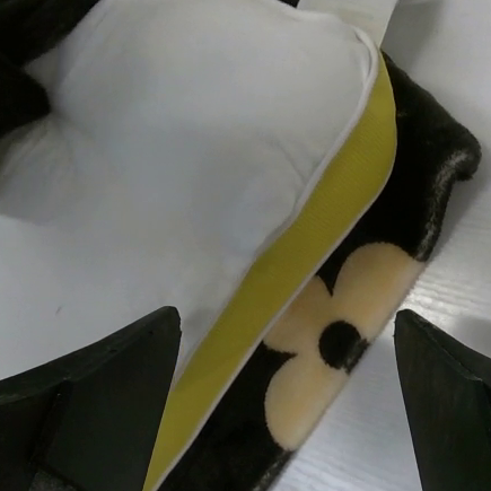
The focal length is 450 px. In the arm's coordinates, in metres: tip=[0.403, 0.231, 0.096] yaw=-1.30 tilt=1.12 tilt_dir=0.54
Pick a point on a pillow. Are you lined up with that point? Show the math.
Pillow: at (180, 141)
Where the gripper would land if lowered straight down: (370, 330)
Gap right in the image ≈ -0.032 m
Gap up in the image ≈ 0.065 m
Image right, in the arm's axes = (cos(yaw), sin(yaw)) = (cos(-1.30), sin(-1.30)) = (0.267, -0.964)
Image up, in the arm's axes = (-sin(yaw), cos(yaw)) = (0.964, 0.267)
Move = gap right × image right + gap up × image up = -0.032 × (0.267, -0.964) + 0.065 × (0.964, 0.267) = (0.054, 0.048) m
Target = tip + move = (0.403, 0.231) + (0.054, 0.048) = (0.457, 0.279) m
Distance to move = √(0.054² + 0.048²) = 0.072 m
Lined up (within 0.02 m)? 0.072 ≥ 0.02, so no
